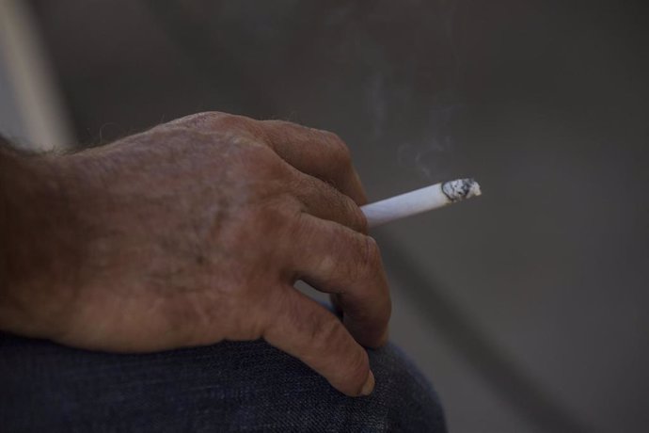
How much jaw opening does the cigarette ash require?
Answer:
Approximately 8 millimeters
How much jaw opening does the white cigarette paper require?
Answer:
Approximately 9 millimeters
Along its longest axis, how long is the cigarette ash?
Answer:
Approximately 14 millimeters
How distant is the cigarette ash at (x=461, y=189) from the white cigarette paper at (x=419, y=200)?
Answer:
Approximately 17 millimeters
